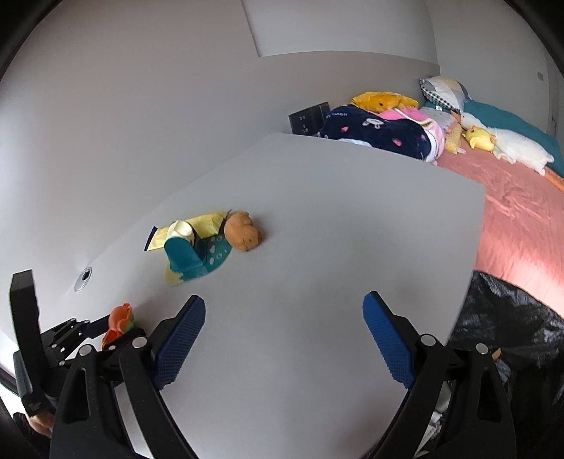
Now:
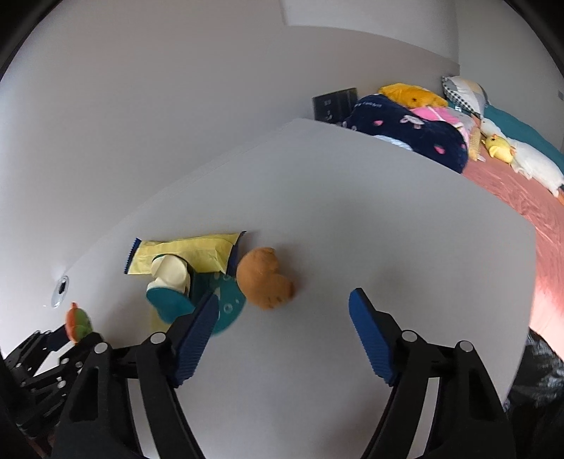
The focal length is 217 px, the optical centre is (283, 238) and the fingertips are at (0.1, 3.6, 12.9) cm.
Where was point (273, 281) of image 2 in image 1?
[246, 229]
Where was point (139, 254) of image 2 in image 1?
[156, 235]
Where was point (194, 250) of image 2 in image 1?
[197, 222]
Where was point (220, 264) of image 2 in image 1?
[215, 228]
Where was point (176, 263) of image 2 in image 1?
[185, 224]
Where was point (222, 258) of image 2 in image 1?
[216, 225]
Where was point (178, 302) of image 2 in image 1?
[185, 252]
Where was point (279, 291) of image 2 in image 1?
[250, 235]
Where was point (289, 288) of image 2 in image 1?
[257, 233]
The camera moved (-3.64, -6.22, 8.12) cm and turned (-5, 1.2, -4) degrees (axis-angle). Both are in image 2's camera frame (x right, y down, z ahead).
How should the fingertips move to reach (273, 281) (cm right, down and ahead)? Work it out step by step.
Match in image 1: (246, 229)
Lens distortion: small
Corrected for the turn = (246, 229) rotated by (5, -1.2, 4) degrees = (242, 207)
Disparity in y = 207 - 281 = -74 px
Pixels from centre = 207 - 238 = -31 px
Depth = (focal length × move down - pixels from centre × move ahead) / disparity = (217 × (-6.22) - (-31) × 8.12) / (-74) = (-1349.74 - (-251.72)) / (-74) = -1098.02 / (-74) = 14.8 cm
Right of the camera = (x - centre x) × depth / focal length = (273 - 283) × 14.8 / 217 = -0.7 cm
Down from the camera = (y - centre y) × depth / focal length = (281 - 238) × 14.8 / 217 = 2.9 cm
From the fingertips = (right, down, depth) - fingertips = (-0.7, 2.9, 14.8) - (0.1, 3.6, 12.9) = (-0.8, -0.7, 1.9) cm
Between the fingers? no
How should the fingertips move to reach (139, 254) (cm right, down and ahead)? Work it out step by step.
Match in image 1: (156, 235)
Lens distortion: too large to triangulate
Depth ≈ 20.7 cm
Right of the camera ≈ -16.5 cm
Down from the camera ≈ 1.8 cm
From the fingertips = (right, down, depth) - fingertips = (-16.5, 1.8, 20.7) - (0.1, 3.6, 12.9) = (-16.6, -1.8, 7.8) cm
Between the fingers? no
